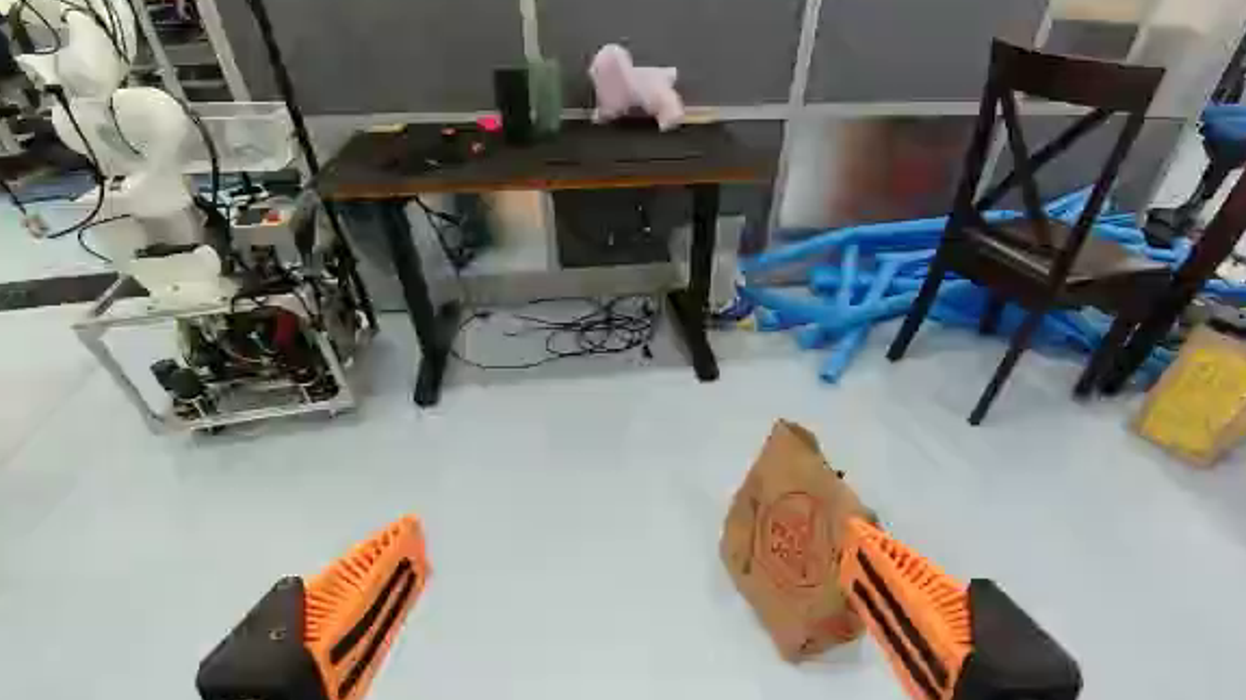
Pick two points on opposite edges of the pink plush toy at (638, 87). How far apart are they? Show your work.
Real span ~ 26.6 cm
Edge pixels: (590, 81), (676, 92)
Span in pixels = sqrt((676 - 590)**2 + (92 - 81)**2) = 87 px
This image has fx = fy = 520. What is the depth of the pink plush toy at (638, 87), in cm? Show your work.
Depth = focal length * real span / span in pixels = 520 * 26.6 / 87 = 159.0 cm
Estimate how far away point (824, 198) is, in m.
1.985
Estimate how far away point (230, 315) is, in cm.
133.4
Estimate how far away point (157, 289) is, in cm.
113.0
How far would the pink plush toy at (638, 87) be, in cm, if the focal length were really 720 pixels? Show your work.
Depth = focal length * real span / span in pixels = 720 * 26.6 / 87 = 220.1 cm
